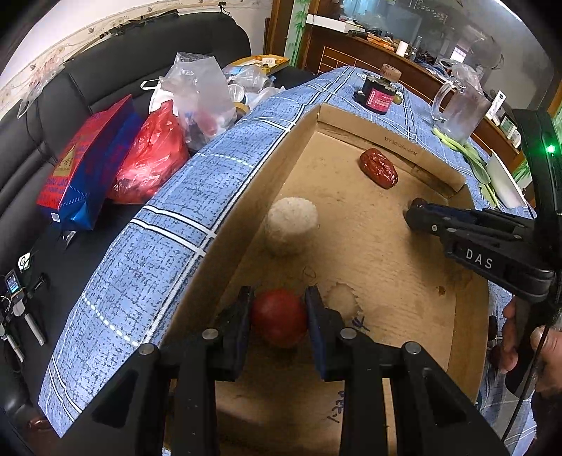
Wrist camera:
How do the spot at (260, 80) and the spot at (289, 247) compare, which is closer to the camera? Answer: The spot at (289, 247).
I need to know: is the spot at (373, 384) nearer the camera than the spot at (427, 108) is? Answer: Yep.
The spot at (352, 176) and the spot at (236, 245): which is further from the camera? Answer: The spot at (352, 176).
Estimate the distance from the camera to the spot at (377, 182). Answer: 19.0 cm.
Could you work out the distance between the spot at (236, 245) and the spot at (260, 80)? Answer: 84.5 cm.
